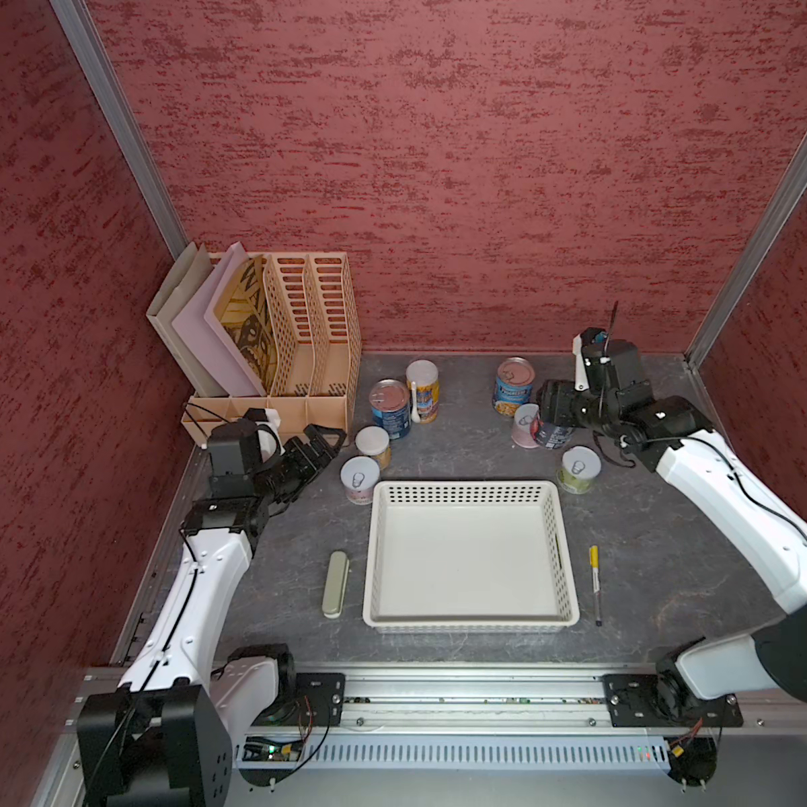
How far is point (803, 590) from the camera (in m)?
0.42
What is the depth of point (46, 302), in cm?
69.5
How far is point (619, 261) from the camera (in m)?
1.06
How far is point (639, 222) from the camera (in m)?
0.99
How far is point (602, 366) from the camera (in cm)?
59.8
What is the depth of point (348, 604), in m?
0.85
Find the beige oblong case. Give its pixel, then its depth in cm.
(339, 563), 85.7 cm
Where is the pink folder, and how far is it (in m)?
(201, 325), 0.881 m
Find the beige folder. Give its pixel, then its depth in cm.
(193, 267), 95.7 cm
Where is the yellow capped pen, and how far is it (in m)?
(595, 551), 0.899 m
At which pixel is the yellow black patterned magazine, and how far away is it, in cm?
(247, 309), 101.9 cm
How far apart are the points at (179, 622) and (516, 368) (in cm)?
78.4
